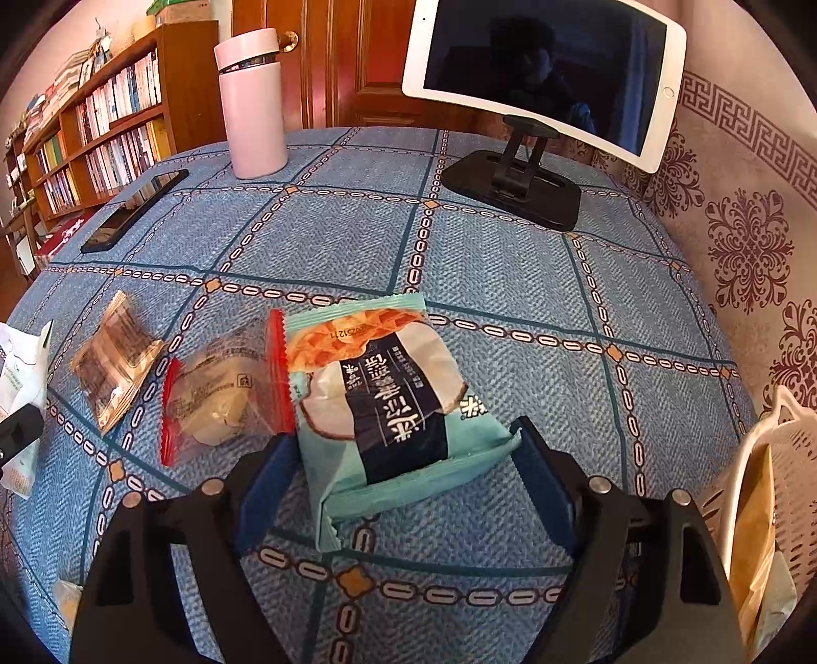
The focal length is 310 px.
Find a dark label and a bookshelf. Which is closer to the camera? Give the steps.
Dark label: at (395, 409), depth ≈ 10.0 cm
Bookshelf: at (185, 114), depth ≈ 54.4 cm
Depths: 10.0 < 54.4
Answer: dark label
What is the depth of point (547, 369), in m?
0.15
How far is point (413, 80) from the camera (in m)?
0.21
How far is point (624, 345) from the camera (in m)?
0.16
